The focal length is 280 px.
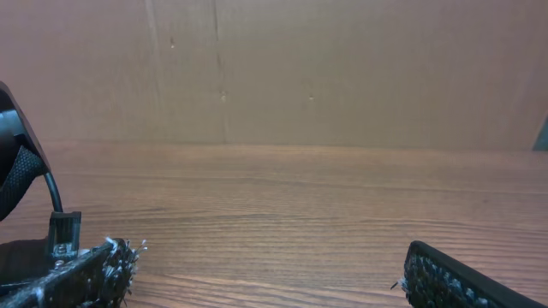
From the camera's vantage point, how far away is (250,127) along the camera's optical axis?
632mm

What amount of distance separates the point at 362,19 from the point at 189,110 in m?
0.405

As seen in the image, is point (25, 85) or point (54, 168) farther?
point (25, 85)

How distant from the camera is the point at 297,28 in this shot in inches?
21.19

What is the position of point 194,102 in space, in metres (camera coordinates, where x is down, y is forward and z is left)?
(-0.113, 0.622, 0.172)

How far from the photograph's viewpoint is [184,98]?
62.1 cm

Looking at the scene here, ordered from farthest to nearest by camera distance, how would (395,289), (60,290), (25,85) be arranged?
(25,85), (395,289), (60,290)

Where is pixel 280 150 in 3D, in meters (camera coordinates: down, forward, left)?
(-0.006, 0.610, -0.019)

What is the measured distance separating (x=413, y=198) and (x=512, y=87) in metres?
0.330

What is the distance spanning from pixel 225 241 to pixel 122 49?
48.4 centimetres

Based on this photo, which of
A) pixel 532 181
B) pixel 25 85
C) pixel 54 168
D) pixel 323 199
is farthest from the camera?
pixel 25 85

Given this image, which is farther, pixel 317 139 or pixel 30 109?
pixel 30 109

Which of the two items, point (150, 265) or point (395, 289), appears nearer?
point (395, 289)

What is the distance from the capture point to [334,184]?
479mm

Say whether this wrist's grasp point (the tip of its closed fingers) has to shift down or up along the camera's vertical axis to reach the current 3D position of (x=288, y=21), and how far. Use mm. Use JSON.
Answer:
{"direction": "up", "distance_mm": 288}

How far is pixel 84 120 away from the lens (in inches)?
26.37

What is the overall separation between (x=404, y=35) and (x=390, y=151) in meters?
0.229

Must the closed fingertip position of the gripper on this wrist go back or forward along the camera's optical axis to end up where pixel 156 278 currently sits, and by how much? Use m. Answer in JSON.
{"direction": "forward", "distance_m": 0.215}

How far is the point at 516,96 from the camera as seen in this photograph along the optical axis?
1.777ft

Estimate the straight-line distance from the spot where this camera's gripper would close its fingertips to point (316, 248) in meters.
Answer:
0.270

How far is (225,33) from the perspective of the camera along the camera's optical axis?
556 mm

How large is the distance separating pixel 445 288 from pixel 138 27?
66.1 cm

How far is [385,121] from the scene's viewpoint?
592mm

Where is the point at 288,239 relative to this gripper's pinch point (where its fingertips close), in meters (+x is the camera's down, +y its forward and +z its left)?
(0.078, 0.267, -0.023)

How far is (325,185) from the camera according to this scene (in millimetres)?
477

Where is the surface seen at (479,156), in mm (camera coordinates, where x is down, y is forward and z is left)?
(7, 560, -423)

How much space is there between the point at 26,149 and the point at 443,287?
224 mm
